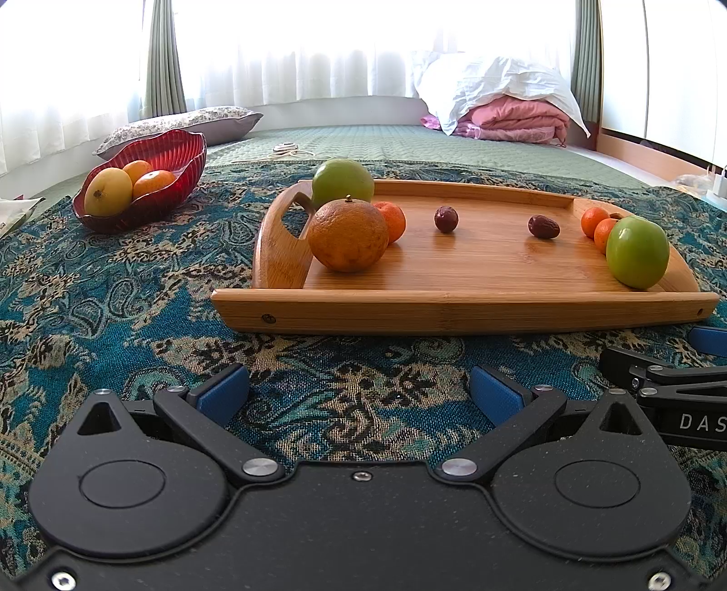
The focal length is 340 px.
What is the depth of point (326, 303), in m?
0.166
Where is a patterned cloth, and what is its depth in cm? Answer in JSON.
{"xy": [119, 313], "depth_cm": 19.5}
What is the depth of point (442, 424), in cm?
12.9
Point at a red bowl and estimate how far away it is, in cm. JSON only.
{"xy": [177, 150], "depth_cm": 45.1}
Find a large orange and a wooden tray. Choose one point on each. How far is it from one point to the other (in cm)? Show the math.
Large orange: at (346, 232), depth ≈ 20.1 cm
Wooden tray: at (483, 277), depth ≈ 22.2 cm
Gap in the image plane ≈ 9.5 cm
Depth gap = 22.2 - 20.1 = 2.1 cm
Distance = √(gap in the image plane² + depth gap²) = √(9.5² + 2.1²) = 9.7 cm
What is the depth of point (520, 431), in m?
0.070
